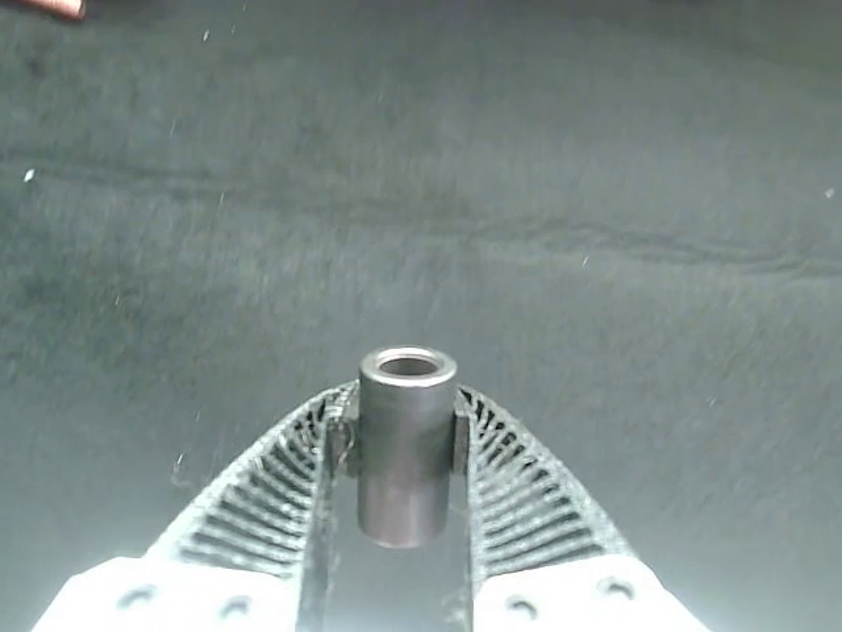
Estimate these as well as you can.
- the dark metal sleeve camera depth: 0.118m.
- the dark metal sleeve tip-to-tip length: 0.042m.
- the dark metal sleeve_width: 0.020m.
